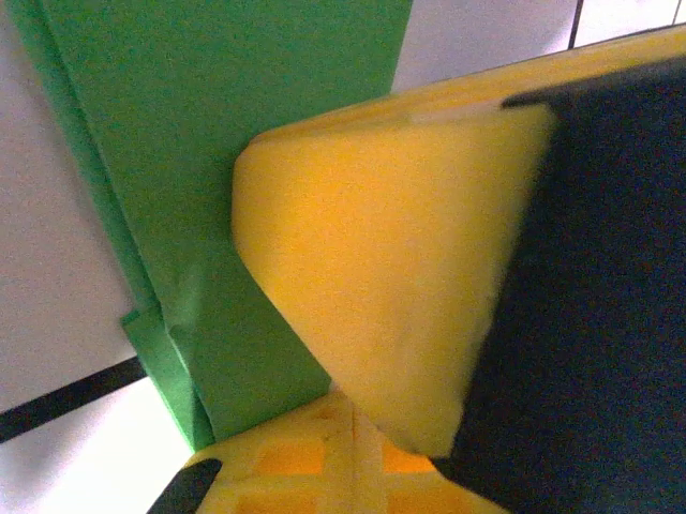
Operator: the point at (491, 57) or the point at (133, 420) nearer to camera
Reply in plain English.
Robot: Between the point at (491, 57) and the point at (133, 420), the one more in the foreground is the point at (133, 420).
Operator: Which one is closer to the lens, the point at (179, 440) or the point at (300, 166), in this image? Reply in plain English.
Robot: Of the two, the point at (179, 440) and the point at (300, 166), the one nearest the camera is the point at (300, 166).
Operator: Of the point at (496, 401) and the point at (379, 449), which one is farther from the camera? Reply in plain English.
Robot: Given the point at (379, 449) and the point at (496, 401), the farther one from the lens is the point at (379, 449).
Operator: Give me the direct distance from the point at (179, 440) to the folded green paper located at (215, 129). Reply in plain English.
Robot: The Euclidean distance from the point at (179, 440) to the folded green paper located at (215, 129) measures 49 mm.
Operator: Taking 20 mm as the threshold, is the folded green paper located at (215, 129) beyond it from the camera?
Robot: Yes
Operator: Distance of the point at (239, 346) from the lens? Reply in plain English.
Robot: The estimated depth of the point at (239, 346) from the camera is 66 mm.
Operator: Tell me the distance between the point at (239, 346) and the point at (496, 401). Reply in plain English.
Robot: The real-world distance between the point at (239, 346) and the point at (496, 401) is approximately 41 mm.
